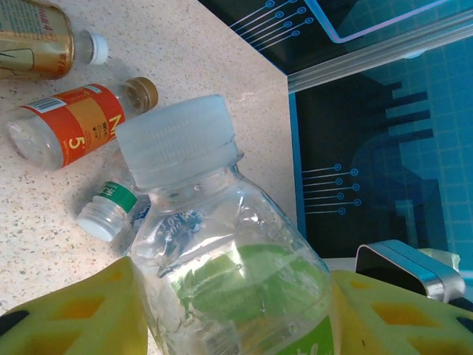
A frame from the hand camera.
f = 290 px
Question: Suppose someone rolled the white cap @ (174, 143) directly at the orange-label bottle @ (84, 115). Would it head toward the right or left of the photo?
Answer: left

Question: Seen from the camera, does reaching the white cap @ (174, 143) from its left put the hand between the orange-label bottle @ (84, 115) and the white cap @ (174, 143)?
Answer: yes

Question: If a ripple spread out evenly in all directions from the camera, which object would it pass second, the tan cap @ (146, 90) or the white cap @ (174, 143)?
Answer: the tan cap

